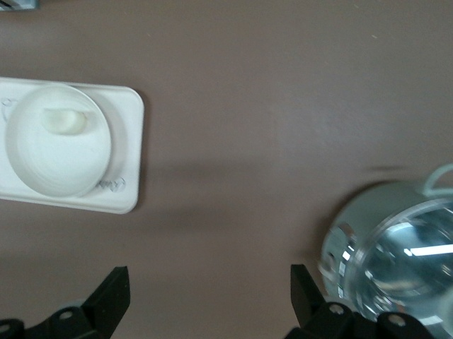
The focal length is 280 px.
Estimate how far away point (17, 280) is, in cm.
52.7
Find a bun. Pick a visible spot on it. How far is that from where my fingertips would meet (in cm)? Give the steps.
Where the fingertips would meet: at (210, 270), depth ~ 16.4 cm
Bun: at (64, 120), depth ~ 46.6 cm
Ahead = object depth - fingertip depth = 46.6 - 16.4 = 30.2 cm
Right of the fingertips ~ -27.1 cm
Down from the fingertips ~ -14.6 cm
Straight-line distance = sqrt(ahead**2 + right**2 + down**2) = sqrt(30.2**2 + (-27.1)**2 + (-14.6)**2) = 43.1 cm
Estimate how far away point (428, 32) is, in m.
0.415
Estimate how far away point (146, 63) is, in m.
0.466
